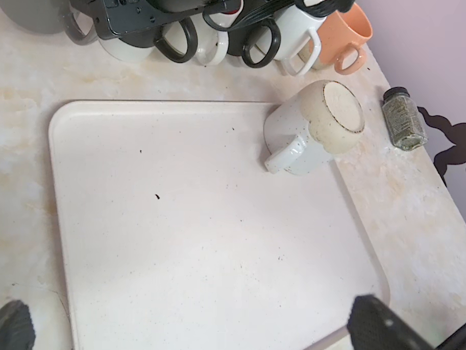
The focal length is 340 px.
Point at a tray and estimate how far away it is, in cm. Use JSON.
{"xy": [222, 261], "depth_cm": 34.4}
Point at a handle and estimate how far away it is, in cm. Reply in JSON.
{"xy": [291, 152], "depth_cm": 39.3}
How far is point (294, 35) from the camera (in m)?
0.507
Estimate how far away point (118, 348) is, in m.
0.266
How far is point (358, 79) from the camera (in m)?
0.662
